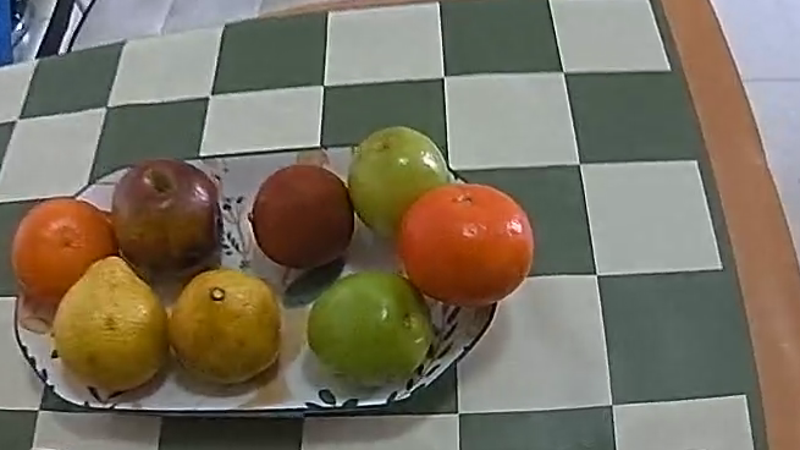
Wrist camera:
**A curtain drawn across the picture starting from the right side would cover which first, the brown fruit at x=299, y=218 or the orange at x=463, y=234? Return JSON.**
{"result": "the orange"}

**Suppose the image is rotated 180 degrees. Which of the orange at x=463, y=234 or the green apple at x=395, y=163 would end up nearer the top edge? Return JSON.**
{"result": "the orange"}

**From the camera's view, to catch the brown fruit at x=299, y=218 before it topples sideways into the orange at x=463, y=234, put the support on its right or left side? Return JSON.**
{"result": "right"}

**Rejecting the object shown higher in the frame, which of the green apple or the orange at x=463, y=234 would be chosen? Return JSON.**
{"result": "the orange"}

